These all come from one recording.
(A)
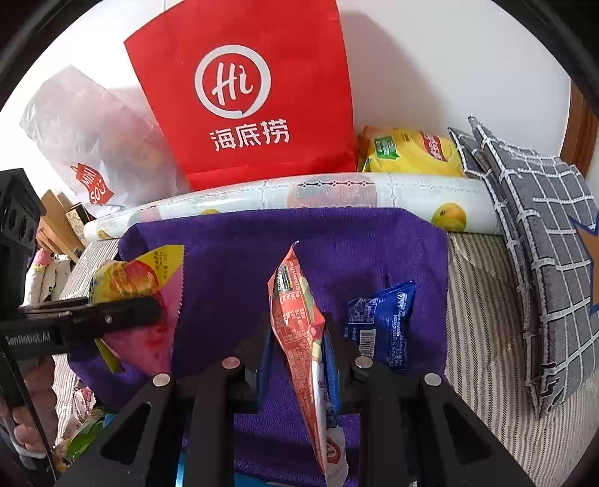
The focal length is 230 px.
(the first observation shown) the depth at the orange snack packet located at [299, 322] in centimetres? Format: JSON {"answer_cm": 10.5}
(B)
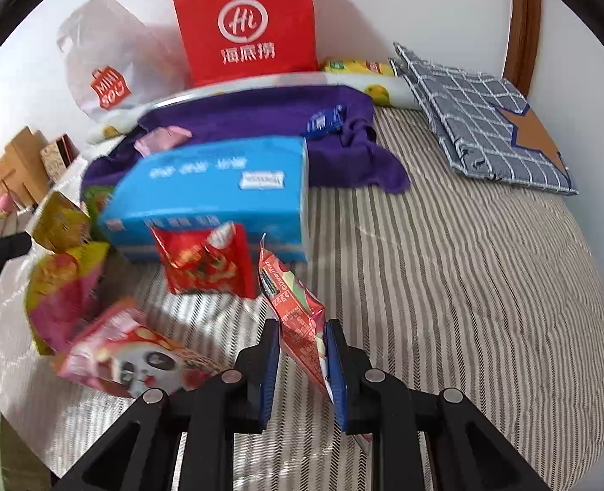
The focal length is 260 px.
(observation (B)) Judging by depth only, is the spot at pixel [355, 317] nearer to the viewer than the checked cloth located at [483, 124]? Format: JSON {"answer": true}
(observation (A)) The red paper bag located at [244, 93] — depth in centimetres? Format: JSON {"answer_cm": 17.6}
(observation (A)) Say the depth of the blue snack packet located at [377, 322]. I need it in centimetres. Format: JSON {"answer_cm": 13.9}
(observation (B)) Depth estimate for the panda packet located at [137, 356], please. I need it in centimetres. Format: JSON {"answer_cm": 9.8}
